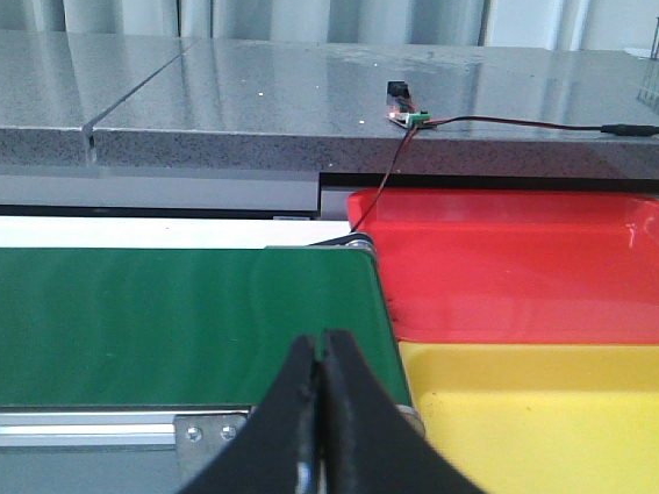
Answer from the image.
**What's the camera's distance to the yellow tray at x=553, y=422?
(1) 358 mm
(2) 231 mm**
1

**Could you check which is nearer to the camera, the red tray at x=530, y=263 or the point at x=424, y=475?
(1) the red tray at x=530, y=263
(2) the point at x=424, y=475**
2

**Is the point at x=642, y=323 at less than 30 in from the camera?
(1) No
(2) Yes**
2

